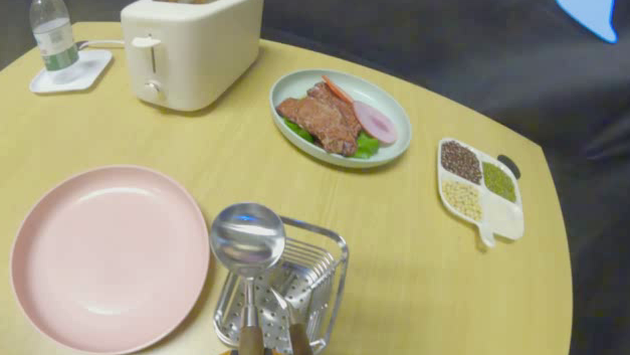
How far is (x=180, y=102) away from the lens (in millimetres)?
394

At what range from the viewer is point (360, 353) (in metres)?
0.266

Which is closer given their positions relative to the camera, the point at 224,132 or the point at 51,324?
the point at 51,324

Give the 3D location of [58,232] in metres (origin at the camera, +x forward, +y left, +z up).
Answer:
(0.258, 0.259, -0.056)

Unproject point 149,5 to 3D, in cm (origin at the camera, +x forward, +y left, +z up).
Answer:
(31.2, 18.3, 25.2)

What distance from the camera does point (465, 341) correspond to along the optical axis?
0.296 m

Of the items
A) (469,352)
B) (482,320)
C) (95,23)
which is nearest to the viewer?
(469,352)

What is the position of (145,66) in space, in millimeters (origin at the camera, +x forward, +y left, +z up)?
(355, 203, 169)

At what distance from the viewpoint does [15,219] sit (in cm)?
25.7

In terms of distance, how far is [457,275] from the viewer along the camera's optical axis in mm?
349

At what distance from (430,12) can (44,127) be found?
706 mm

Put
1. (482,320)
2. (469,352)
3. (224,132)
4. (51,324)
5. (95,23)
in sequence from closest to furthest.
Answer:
(51,324) < (469,352) < (482,320) < (224,132) < (95,23)

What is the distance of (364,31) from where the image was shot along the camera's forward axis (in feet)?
2.069

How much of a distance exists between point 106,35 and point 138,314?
665mm

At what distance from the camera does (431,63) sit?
2.099 ft

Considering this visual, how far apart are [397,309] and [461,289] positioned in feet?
0.312

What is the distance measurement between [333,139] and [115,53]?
18.14 inches

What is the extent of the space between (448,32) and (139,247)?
0.679 metres

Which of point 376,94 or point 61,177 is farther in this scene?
point 376,94

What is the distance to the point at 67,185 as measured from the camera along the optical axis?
0.898ft

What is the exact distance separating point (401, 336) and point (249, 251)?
21.1 cm

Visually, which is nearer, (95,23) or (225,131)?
(225,131)

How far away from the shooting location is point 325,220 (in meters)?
0.356
